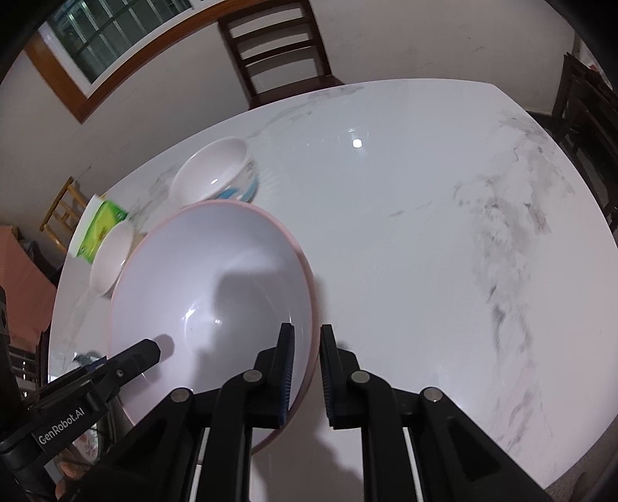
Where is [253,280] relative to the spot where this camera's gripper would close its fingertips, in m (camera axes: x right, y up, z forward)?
(-0.038, 0.027, 0.041)

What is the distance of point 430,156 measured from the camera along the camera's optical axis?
0.249 meters

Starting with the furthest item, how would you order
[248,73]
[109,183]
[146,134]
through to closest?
[109,183] → [146,134] → [248,73]

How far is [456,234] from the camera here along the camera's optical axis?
201 millimetres

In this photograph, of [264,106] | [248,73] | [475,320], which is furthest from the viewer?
[248,73]

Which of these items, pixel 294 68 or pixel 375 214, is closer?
pixel 375 214

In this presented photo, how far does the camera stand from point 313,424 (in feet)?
0.551

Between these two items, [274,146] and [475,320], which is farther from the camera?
[274,146]

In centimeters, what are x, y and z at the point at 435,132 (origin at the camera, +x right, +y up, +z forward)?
(18.8, 19.5, 26.4)

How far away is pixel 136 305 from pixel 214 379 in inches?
3.34

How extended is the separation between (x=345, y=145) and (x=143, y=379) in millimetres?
342

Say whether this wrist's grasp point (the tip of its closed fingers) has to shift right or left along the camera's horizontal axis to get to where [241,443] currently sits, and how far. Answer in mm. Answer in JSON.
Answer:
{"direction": "left", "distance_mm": 18}

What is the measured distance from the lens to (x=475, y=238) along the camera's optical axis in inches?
7.61

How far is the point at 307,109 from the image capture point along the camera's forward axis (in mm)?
358

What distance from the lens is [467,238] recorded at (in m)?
0.196

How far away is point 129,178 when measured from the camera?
47.3cm

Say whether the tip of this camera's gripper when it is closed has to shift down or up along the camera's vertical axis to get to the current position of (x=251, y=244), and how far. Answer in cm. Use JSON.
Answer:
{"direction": "up", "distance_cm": 5.2}

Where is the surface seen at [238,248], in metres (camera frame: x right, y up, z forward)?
(-0.047, 0.013, 0.163)

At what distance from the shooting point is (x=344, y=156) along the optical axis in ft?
0.921

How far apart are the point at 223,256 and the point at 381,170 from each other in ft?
0.675

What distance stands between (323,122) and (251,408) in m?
0.382

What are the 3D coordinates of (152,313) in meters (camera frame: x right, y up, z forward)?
(-0.119, -0.036, 0.156)

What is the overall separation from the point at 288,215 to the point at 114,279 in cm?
29.3

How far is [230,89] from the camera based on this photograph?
770mm

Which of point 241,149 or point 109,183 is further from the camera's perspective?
point 109,183

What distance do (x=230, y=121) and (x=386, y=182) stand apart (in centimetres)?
37.5

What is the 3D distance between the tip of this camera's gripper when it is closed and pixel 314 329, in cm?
2.5
